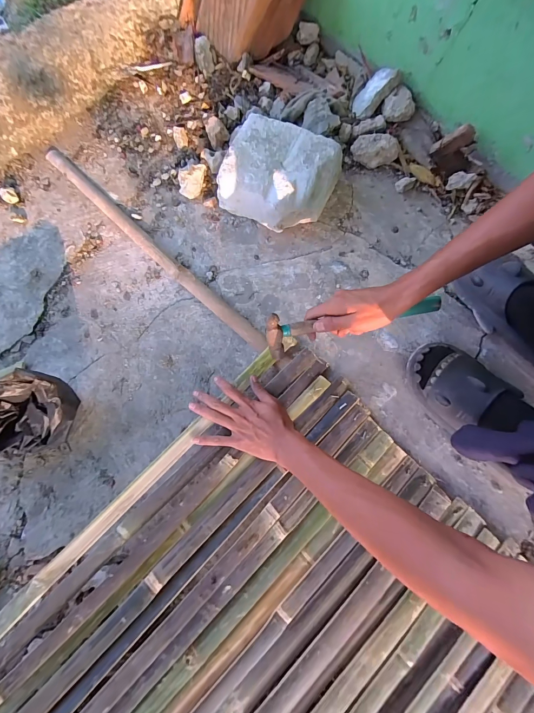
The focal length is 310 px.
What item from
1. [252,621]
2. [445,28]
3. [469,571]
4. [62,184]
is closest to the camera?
[469,571]

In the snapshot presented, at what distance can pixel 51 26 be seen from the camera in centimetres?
76.1

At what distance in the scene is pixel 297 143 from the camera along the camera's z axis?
627 millimetres

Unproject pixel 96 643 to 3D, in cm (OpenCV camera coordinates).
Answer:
(-24.7, 41.2, 46.1)

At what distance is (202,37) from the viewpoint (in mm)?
727

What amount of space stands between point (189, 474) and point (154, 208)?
0.613 m

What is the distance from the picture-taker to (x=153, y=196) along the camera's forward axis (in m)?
0.735

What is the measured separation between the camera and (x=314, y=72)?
75.6cm

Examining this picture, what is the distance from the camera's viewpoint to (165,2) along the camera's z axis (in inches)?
31.00

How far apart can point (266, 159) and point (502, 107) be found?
0.487 m

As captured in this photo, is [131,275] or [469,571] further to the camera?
[131,275]

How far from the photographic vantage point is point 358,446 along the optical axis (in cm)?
54.6

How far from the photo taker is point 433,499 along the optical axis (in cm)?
52.2

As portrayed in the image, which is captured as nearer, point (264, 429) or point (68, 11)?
point (264, 429)

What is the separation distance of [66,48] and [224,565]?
4.057ft

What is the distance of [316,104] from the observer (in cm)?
69.0

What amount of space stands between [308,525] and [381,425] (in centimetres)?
21.6

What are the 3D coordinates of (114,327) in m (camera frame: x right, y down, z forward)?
(-0.329, -0.064, 0.651)

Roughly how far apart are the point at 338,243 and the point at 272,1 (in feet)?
1.908

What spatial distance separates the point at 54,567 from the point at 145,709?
0.765 ft

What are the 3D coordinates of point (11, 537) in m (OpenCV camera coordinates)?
(-0.455, 0.320, 0.556)

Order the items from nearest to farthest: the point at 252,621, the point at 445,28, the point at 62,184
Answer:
the point at 252,621
the point at 445,28
the point at 62,184

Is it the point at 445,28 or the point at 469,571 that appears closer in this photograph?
the point at 469,571
